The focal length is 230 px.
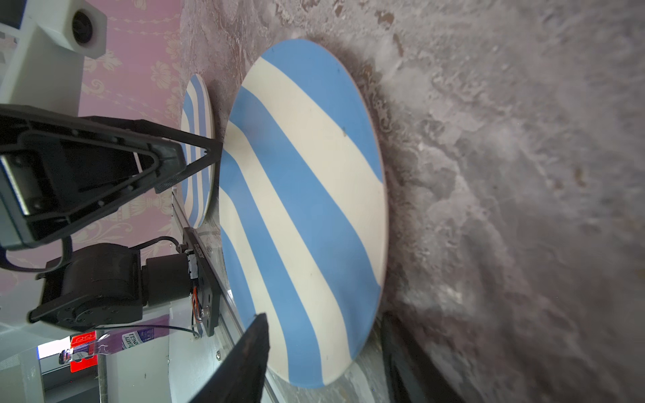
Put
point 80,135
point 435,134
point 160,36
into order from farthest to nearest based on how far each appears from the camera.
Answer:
point 160,36 > point 80,135 > point 435,134

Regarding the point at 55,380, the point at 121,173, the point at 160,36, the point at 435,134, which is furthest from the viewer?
the point at 55,380

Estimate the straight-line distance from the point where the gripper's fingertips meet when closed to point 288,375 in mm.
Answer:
73

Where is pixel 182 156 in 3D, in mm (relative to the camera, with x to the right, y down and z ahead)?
(-87, -23, 139)

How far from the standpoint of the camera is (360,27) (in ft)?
0.348

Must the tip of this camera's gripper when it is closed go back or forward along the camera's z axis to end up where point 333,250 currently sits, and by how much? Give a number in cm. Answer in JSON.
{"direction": "forward", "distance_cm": 2.2}

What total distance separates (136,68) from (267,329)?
2.039 ft

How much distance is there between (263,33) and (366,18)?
0.113 m

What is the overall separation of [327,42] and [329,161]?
6.3 cm

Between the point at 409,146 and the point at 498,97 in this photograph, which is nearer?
the point at 498,97

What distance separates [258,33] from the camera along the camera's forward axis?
188mm

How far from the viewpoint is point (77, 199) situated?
0.130 meters

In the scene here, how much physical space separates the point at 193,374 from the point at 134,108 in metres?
0.525

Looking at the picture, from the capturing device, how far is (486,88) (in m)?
0.070

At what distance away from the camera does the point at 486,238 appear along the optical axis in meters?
0.071

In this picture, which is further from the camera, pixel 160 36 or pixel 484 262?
pixel 160 36

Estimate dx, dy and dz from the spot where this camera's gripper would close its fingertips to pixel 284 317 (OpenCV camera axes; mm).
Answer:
(-26, 27, 61)

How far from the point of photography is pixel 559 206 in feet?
0.192

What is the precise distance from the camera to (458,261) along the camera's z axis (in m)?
0.077

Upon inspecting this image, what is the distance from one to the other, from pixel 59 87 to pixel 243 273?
0.184 m

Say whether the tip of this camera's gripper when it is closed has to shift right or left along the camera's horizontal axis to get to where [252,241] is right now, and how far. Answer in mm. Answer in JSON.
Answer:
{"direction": "left", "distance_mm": 59}

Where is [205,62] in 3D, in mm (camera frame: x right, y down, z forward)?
(-162, -172, 310)

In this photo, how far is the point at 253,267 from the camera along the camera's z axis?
0.192 metres

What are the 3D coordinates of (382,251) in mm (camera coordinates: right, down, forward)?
(22, 19, 85)

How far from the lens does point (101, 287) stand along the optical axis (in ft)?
0.819

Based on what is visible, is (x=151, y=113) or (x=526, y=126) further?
(x=151, y=113)
